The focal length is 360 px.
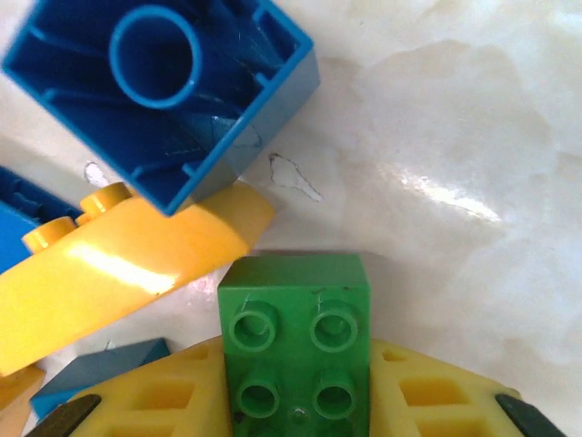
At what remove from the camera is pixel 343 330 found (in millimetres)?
73

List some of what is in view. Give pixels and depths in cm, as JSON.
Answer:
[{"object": "green four-stud brick", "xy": [296, 314], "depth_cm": 7.3}, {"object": "yellow brick", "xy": [127, 273], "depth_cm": 6.7}, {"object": "upturned blue brick", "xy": [172, 99], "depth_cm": 5.1}]

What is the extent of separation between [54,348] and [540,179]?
116 mm

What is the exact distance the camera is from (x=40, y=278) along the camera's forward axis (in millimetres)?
69

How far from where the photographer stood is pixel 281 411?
0.254ft

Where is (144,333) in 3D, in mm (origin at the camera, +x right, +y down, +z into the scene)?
(-45, 34, 108)

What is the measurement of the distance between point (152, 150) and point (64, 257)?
0.03 metres

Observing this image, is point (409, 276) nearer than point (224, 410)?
No

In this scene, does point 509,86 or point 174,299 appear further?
point 174,299

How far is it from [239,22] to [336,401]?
0.09 metres

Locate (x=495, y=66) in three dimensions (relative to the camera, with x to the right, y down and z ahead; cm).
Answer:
(4.6, -3.5, 8.1)

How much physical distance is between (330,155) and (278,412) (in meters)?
0.06

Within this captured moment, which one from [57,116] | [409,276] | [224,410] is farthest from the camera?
[409,276]

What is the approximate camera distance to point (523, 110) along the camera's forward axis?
82 mm

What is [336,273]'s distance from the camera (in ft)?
0.26

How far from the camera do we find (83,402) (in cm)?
6.1

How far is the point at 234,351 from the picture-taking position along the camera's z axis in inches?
2.99

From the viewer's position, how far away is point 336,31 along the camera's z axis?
0.08m
